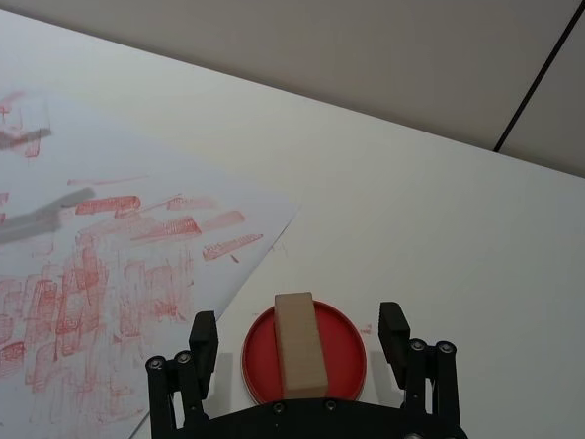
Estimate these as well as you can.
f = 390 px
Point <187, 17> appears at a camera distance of 37.1 centimeters.
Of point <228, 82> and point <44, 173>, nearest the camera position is point <44, 173>.
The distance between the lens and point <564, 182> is 32.7 centimeters.
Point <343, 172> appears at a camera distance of 31.6 centimeters.
